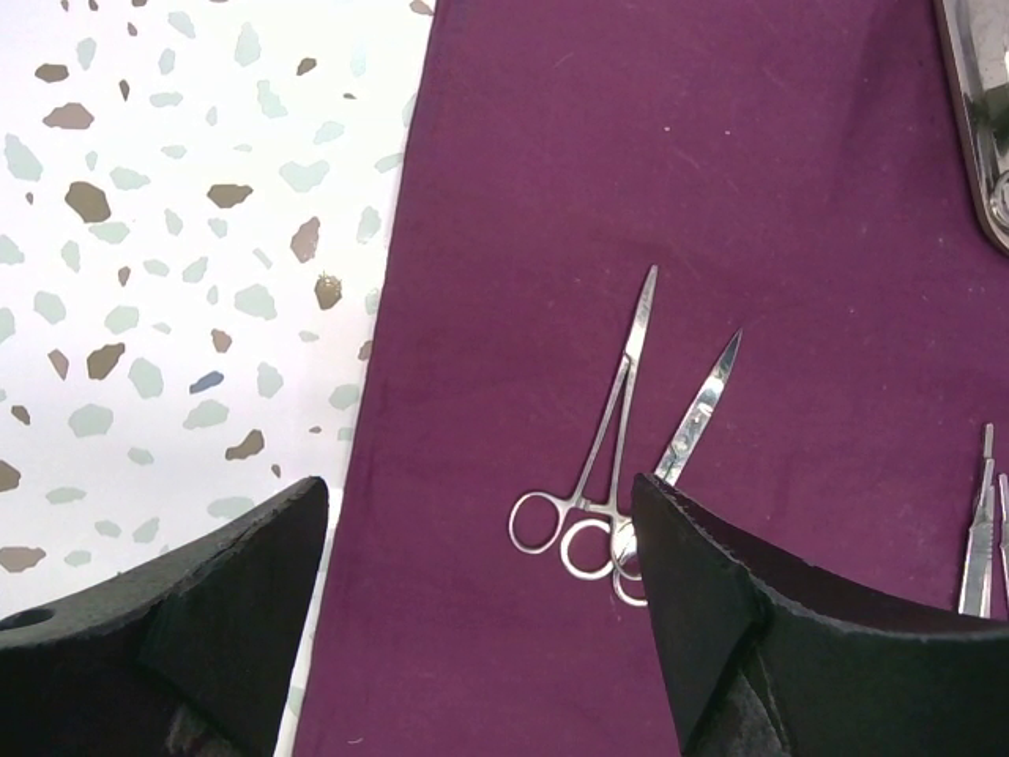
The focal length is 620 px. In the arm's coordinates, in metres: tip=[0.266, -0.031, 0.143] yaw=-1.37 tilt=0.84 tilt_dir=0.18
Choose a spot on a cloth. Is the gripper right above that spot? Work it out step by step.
Cloth: at (762, 150)
Spot straight below the gripper: (485, 436)
Offset right in the picture ≈ 0.128 m
Offset up in the picture ≈ 0.133 m
Picture right, in the arm's axes = (cos(yaw), sin(yaw)) = (cos(-1.37), sin(-1.37)) = (0.199, -0.980)
Picture up, in the arm's axes = (-sin(yaw), cos(yaw)) = (0.980, 0.199)
Move = offset right * picture right + offset up * picture up = 0.128 * (0.199, -0.980) + 0.133 * (0.980, 0.199) = (0.156, -0.099) m
Target = tip + move = (0.266, -0.031) + (0.156, -0.099) = (0.422, -0.130) m
Distance to move = sqrt(0.156^2 + (-0.099)^2) = 0.185 m
Lined up (within 0.02 m)? 0.185 >= 0.02, so no
